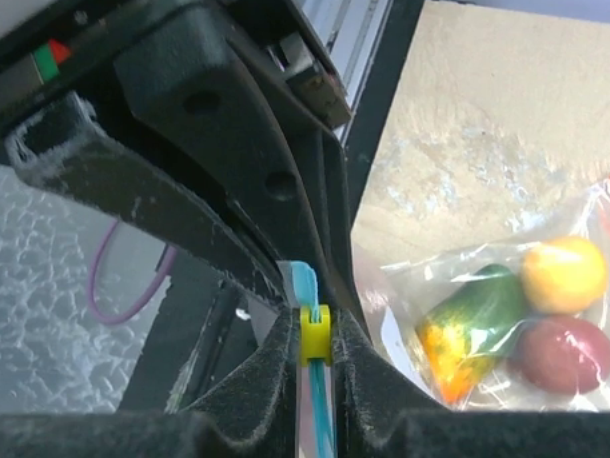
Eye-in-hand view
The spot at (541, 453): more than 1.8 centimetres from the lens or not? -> yes
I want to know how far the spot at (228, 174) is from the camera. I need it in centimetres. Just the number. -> 12.3
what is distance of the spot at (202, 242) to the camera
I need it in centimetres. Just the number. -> 13.8
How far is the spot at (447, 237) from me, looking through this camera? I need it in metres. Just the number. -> 0.463
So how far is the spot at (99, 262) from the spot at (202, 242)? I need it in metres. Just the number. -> 0.403
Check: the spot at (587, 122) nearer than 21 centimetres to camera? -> no
